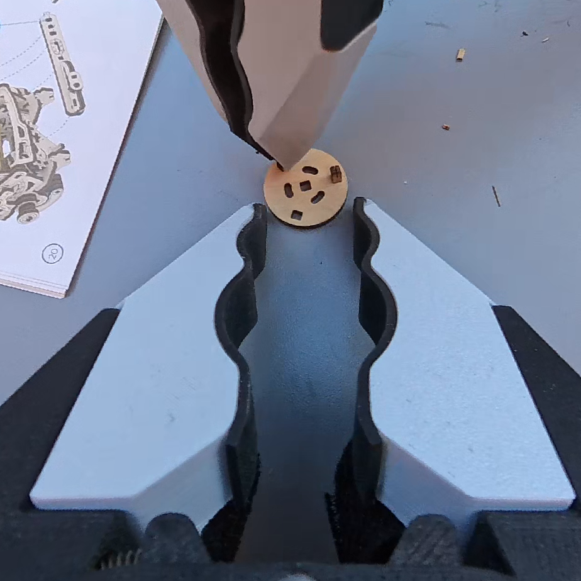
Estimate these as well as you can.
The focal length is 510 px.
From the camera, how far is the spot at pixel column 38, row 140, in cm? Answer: 16.7 cm
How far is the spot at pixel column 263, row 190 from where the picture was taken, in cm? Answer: 15.8 cm
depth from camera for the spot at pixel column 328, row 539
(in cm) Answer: 13.7 cm
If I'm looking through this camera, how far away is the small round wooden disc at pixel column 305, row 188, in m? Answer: 0.157 m
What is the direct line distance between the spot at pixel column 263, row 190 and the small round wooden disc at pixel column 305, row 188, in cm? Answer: 1.3 cm
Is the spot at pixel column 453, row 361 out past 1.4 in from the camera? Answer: yes
